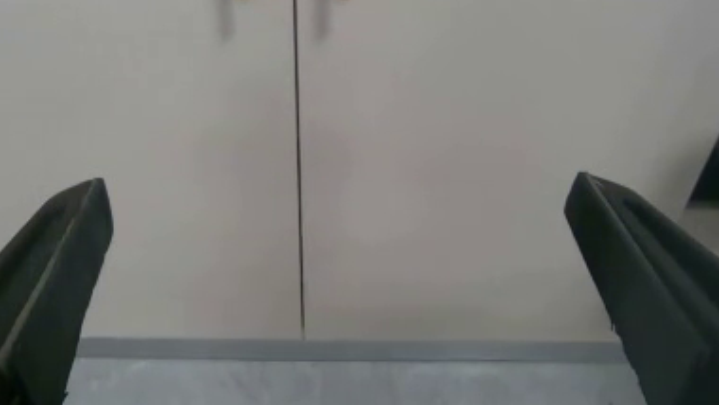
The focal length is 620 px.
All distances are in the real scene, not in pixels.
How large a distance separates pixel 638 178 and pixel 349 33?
1.110 feet

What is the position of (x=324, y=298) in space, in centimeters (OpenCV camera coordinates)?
(-4.4, 11.5, 74.0)

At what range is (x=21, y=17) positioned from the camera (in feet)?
1.642

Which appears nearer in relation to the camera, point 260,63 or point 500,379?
point 260,63

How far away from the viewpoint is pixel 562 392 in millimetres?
864

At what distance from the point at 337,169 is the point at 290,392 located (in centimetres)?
37.5

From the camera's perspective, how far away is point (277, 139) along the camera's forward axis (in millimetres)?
595

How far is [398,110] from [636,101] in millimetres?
220

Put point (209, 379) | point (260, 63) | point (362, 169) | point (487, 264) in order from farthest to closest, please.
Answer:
point (209, 379), point (487, 264), point (362, 169), point (260, 63)

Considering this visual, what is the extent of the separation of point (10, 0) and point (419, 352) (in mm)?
658

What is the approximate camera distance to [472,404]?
0.843 m

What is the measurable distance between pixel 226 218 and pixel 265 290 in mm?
118

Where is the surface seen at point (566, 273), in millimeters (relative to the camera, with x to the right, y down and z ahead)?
(237, 83, 737)

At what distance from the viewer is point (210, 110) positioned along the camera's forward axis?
571 mm

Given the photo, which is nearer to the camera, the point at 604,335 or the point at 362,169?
the point at 362,169

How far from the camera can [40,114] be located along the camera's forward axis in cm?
55.7

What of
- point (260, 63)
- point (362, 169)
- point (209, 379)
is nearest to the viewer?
point (260, 63)

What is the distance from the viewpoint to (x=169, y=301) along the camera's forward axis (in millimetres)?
726

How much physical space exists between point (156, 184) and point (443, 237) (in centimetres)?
31.4

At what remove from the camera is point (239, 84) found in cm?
55.7

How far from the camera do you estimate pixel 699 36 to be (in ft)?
1.853

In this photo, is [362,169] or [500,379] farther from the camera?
[500,379]

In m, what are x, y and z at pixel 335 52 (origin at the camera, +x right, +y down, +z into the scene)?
(-0.023, -0.131, 0.545)
